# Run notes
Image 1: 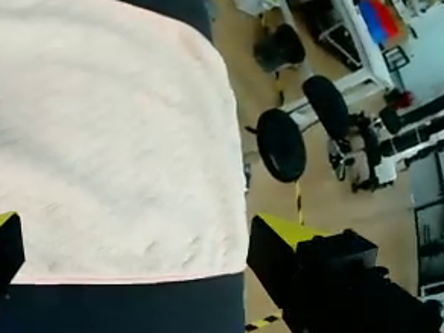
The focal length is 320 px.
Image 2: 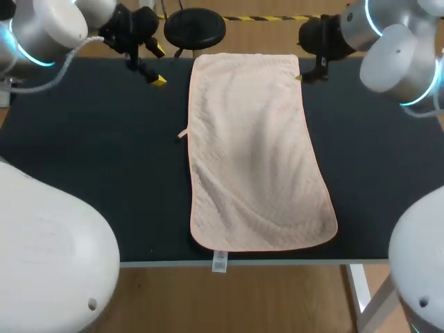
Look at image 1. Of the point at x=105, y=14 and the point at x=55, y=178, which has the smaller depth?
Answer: the point at x=55, y=178
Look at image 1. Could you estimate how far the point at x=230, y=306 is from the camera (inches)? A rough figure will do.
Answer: 15 in
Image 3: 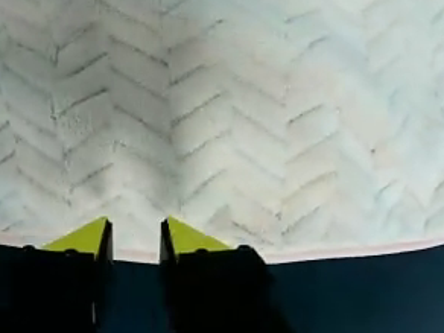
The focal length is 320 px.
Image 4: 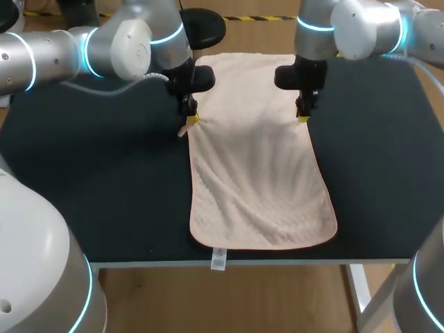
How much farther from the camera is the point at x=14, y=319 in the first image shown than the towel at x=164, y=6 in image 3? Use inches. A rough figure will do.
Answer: 3 in
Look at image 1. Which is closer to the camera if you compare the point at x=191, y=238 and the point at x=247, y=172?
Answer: the point at x=191, y=238
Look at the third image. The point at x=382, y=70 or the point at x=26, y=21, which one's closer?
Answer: the point at x=26, y=21
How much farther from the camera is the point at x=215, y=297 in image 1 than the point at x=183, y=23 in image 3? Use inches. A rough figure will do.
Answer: 9 in
